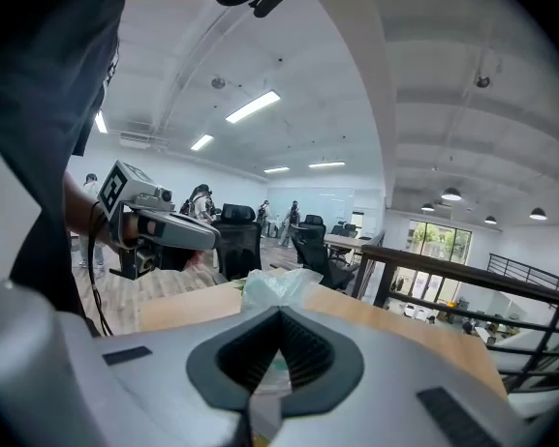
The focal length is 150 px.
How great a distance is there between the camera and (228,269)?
126.3cm

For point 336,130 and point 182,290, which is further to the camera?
point 336,130

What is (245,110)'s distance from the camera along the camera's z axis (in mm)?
2183

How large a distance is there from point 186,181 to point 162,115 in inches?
92.94

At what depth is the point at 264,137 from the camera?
4.650 metres

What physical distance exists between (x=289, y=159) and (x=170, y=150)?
4575 millimetres

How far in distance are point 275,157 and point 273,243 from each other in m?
3.701

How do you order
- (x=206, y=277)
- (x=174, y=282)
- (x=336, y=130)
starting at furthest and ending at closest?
(x=336, y=130) → (x=206, y=277) → (x=174, y=282)

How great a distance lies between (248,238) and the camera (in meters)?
1.452

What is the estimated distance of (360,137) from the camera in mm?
3757

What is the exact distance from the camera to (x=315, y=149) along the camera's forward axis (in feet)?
16.500

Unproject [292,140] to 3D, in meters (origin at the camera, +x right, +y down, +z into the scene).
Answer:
(0.428, -2.835, 4.669)

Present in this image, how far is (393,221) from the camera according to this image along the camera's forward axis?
552.3 cm

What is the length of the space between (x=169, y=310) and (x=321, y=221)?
248.2 centimetres

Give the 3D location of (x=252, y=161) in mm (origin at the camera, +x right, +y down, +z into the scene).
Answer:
(-1213, -2823, 6308)

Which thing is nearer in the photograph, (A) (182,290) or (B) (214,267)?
(A) (182,290)

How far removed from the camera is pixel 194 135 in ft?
14.135

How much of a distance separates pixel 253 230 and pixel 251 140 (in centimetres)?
460.7

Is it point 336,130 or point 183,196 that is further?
point 183,196

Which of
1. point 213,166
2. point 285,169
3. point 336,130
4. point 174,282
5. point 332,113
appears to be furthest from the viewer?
point 285,169

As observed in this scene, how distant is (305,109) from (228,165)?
3704 millimetres

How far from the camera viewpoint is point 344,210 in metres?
5.153

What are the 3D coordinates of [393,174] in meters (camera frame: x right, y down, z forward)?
(2.207, -0.978, 2.369)
